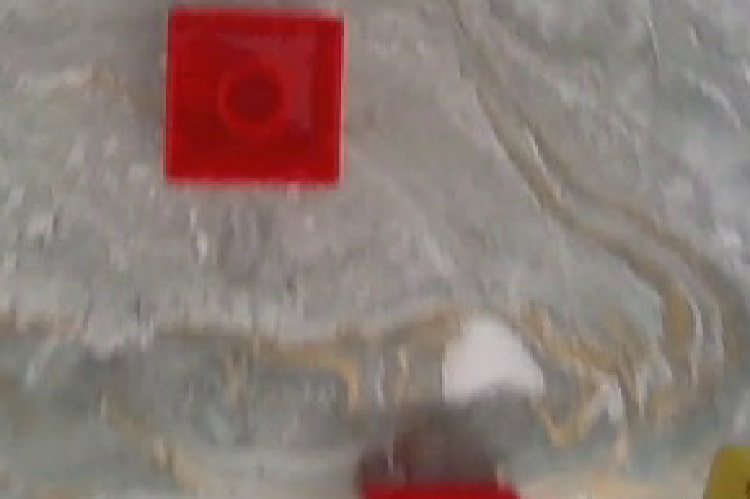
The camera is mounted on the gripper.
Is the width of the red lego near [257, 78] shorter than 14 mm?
no
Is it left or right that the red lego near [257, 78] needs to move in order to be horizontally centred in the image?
right
